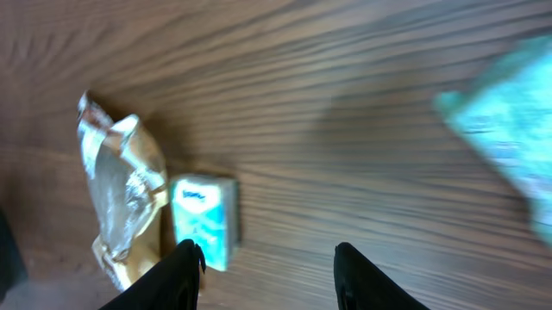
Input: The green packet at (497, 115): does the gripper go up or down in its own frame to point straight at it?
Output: up
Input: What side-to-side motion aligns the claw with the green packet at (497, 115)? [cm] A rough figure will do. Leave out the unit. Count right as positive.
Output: +11
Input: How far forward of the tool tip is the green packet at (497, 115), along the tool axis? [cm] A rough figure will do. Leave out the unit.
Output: 6
